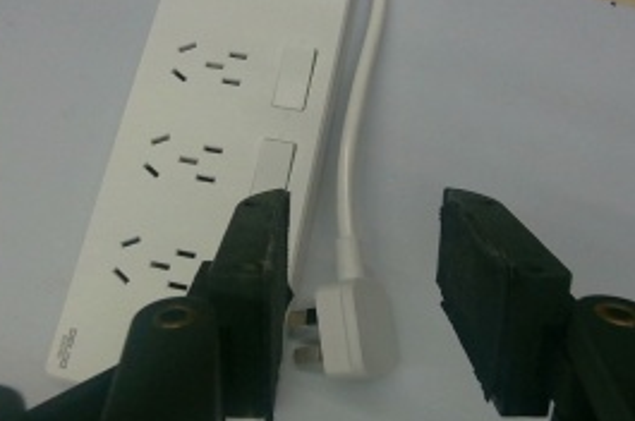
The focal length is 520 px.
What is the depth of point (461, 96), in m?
0.239
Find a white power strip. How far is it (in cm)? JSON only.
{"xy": [221, 135], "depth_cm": 21.5}
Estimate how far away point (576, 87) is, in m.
0.236
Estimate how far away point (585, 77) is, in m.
0.237
